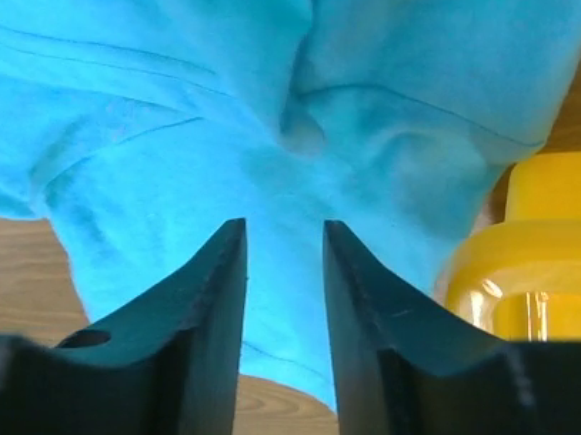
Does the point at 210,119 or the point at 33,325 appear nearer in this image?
the point at 210,119

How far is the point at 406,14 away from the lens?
14.4 cm

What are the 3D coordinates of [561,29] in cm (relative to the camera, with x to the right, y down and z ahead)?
(6.4, -4.5, 13.1)

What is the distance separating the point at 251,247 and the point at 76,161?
75 mm

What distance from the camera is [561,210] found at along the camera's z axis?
0.144 meters

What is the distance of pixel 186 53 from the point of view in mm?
170

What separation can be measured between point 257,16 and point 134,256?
0.394 ft

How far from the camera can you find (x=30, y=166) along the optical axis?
0.225 meters

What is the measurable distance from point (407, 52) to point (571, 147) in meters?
0.058

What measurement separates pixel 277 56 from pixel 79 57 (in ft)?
0.235

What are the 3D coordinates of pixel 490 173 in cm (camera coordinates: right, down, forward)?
(5.8, -1.3, 16.5)

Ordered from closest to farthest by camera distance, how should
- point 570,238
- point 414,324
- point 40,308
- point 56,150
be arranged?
1. point 414,324
2. point 570,238
3. point 56,150
4. point 40,308

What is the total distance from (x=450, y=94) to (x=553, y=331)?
0.333ft

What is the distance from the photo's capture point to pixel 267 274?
232 mm

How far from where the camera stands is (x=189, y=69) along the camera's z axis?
173 millimetres

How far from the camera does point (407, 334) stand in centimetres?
7.5

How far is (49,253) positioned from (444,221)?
0.655 ft

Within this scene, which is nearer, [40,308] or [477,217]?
[477,217]

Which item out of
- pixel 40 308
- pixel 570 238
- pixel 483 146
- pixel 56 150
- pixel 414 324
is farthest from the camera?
pixel 40 308

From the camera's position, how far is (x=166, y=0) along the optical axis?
0.505 feet

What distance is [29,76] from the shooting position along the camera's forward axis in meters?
0.194

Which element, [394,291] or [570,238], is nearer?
[394,291]

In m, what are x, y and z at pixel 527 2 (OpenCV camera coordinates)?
(0.056, -0.052, 0.132)
